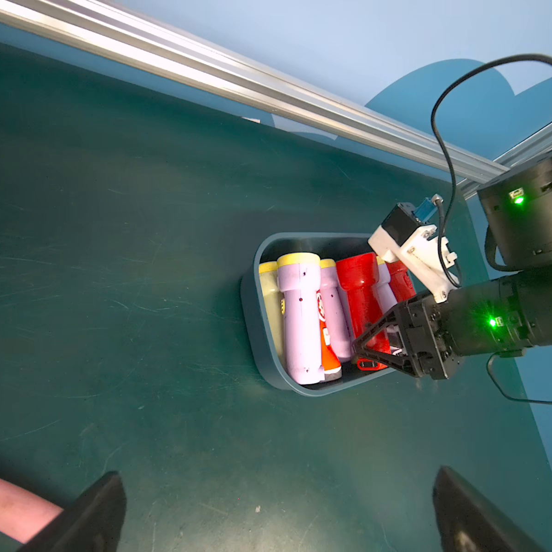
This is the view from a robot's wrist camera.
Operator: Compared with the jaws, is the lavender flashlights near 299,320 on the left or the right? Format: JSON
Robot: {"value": "right"}
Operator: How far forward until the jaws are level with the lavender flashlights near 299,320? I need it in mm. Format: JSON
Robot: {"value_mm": 194}
